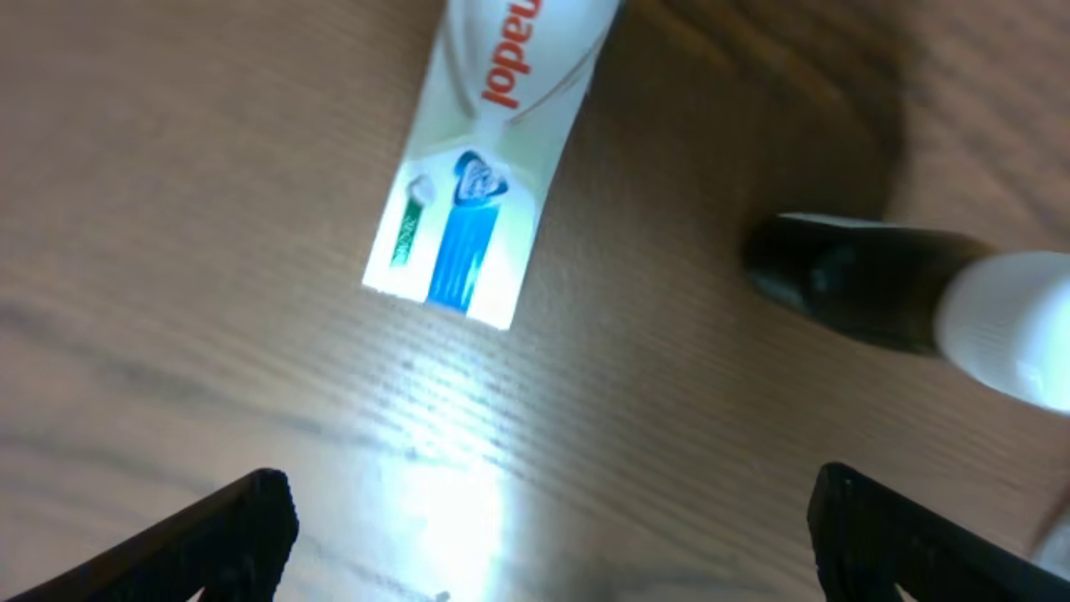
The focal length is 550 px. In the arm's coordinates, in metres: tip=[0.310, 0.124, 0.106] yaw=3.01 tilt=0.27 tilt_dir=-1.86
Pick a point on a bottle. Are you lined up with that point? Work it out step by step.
Bottle: pixel (920, 291)
Where the gripper would land: (525, 331)
Offset right in the picture ≈ 0.092 m
Offset up in the picture ≈ 0.029 m
Picture right, in the arm's axes = (cos(yaw), sin(yaw)) = (cos(3.01), sin(3.01)) = (-0.991, 0.131)
Picture up, in the arm's axes = (-sin(yaw), cos(yaw)) = (-0.131, -0.991)
Move = offset right × picture right + offset up × picture up = 0.092 × (-0.991, 0.131) + 0.029 × (-0.131, -0.991) = (-0.095, -0.017) m
Target = tip + move = (0.310, 0.124) + (-0.095, -0.017) = (0.215, 0.107) m
Length of the move = √((-0.095)² + (-0.017)²) = 0.097 m
Lined up (within 0.02 m)? 0.097 ≥ 0.02, so no
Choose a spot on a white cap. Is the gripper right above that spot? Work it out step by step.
White cap: pixel (1005, 303)
Where the gripper would land: (525, 331)
Offset right in the picture ≈ 0.094 m
Offset up in the picture ≈ 0.031 m
Picture right, in the arm's axes = (cos(yaw), sin(yaw)) = (cos(3.01), sin(3.01)) = (-0.991, 0.131)
Picture up, in the arm's axes = (-sin(yaw), cos(yaw)) = (-0.131, -0.991)
Move = offset right × picture right + offset up × picture up = 0.094 × (-0.991, 0.131) + 0.031 × (-0.131, -0.991) = (-0.097, -0.018) m
Target = tip + move = (0.310, 0.124) + (-0.097, -0.018) = (0.213, 0.106) m
Length of the move = √((-0.097)² + (-0.018)²) = 0.099 m
Lined up (within 0.02 m)? 0.099 ≥ 0.02, so no
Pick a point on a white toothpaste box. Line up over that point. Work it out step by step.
White toothpaste box: pixel (519, 47)
Where the gripper would land: (525, 331)
Offset right in the picture ≈ -0.003 m
Offset up in the picture ≈ 0.095 m
Picture right, in the arm's axes = (cos(yaw), sin(yaw)) = (cos(3.01), sin(3.01)) = (-0.991, 0.131)
Picture up, in the arm's axes = (-sin(yaw), cos(yaw)) = (-0.131, -0.991)
Move = offset right × picture right + offset up × picture up = -0.003 × (-0.991, 0.131) + 0.095 × (-0.131, -0.991) = (-0.009, -0.095) m
Target = tip + move = (0.310, 0.124) + (-0.009, -0.095) = (0.301, 0.029) m
Length of the move = √((-0.009)² + (-0.095)²) = 0.095 m
Lined up before moving (within 0.02 m)? 0.095 ≥ 0.02, so no
